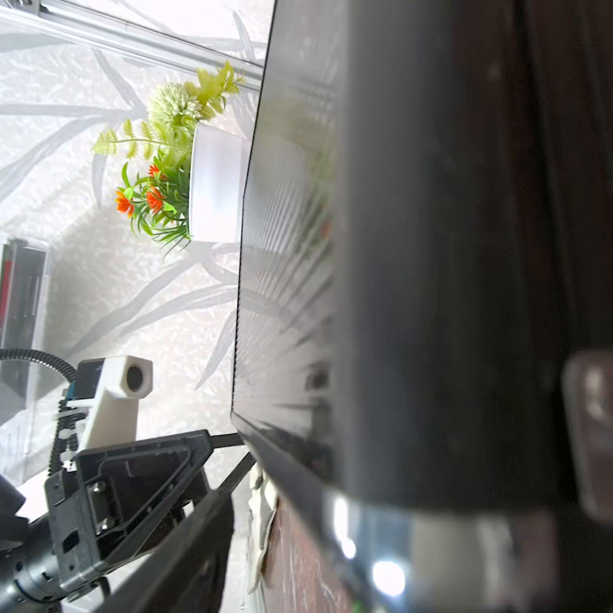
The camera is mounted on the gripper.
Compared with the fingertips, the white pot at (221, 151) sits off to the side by 0.152 m to the left.
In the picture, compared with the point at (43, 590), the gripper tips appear higher.
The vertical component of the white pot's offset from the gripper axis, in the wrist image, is 0.063 m up.
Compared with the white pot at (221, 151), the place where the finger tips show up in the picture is lower.
